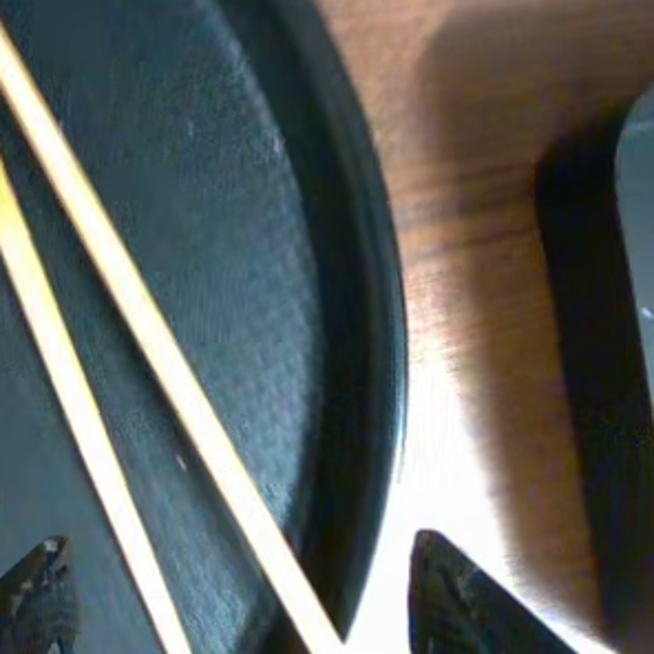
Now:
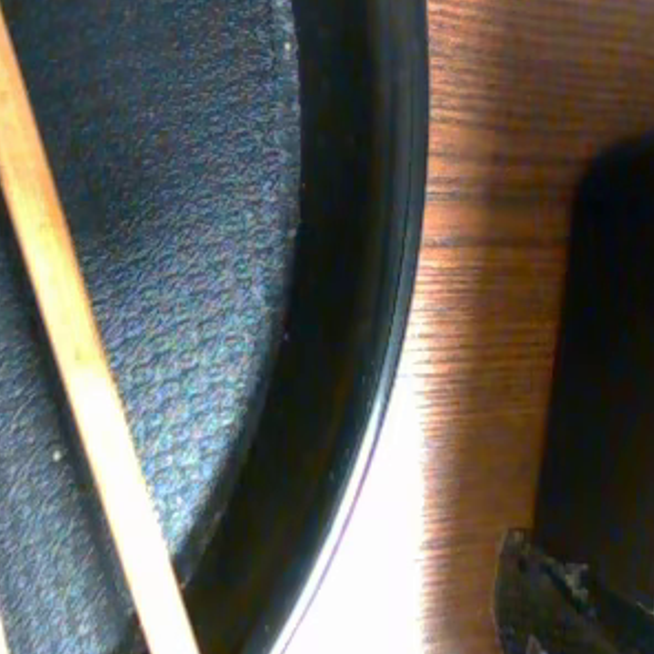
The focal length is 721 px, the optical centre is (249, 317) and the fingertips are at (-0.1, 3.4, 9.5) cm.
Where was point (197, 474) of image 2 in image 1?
[285, 460]
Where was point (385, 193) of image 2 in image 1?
[368, 228]
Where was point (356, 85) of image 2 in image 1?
[327, 158]
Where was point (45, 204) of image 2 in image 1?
[138, 290]
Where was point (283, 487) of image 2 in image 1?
[353, 459]
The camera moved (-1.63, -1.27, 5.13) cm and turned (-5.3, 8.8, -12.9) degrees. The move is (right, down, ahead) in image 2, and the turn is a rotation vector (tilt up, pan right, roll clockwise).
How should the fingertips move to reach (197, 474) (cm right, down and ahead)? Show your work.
Match in image 1: (285, 460)
Lens distortion: small
Corrected for the turn = (285, 460) rotated by (5.3, -8.8, 12.9) degrees = (150, 385)
Parallax in y = 385 - 474 = -89 px
Pixels from centre = 385 - 317 = 68 px
Depth = (focal length × move down - pixels from centre × move ahead) / parallax = (721 × (-1.27) - 68 × 5.13) / (-89) = (-915.67 - 348.84) / (-89) = -1264.51 / (-89) = 14.2 cm
Right of the camera = (x - centre x) × depth / focal length = (197 - 249) × 14.2 / 721 = -1.0 cm
Down from the camera = (y - centre y) × depth / focal length = (474 - 317) × 14.2 / 721 = 3.1 cm
Offset = (right, down, depth) - fingertips = (-1.0, 3.1, 14.2) - (-0.1, 3.4, 9.5) = (-0.9, -0.3, 4.7) cm
Would closing now pinch that exact spot? no
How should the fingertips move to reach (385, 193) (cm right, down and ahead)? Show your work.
Match in image 1: (368, 228)
Lens distortion: small
Corrected for the turn = (368, 228) rotated by (5.3, -8.8, 12.9) degrees = (282, 178)
Parallax in x = 282 - 385 = -103 px
Pixels from centre = 282 - 249 = 33 px
Depth = (focal length × move right - pixels from centre × move ahead) / parallax = (721 × (-1.63) - 33 × 5.13) / (-103) = (-1175.23 - 169.29) / (-103) = -1344.52 / (-103) = 13.1 cm
Right of the camera = (x - centre x) × depth / focal length = (385 - 249) × 13.1 / 721 = 2.5 cm
Down from the camera = (y - centre y) × depth / focal length = (193 - 317) × 13.1 / 721 = -2.3 cm
Offset = (right, down, depth) - fingertips = (2.5, -2.3, 13.1) - (-0.1, 3.4, 9.5) = (2.6, -5.7, 3.6) cm
Would closing now pinch that exact spot? no
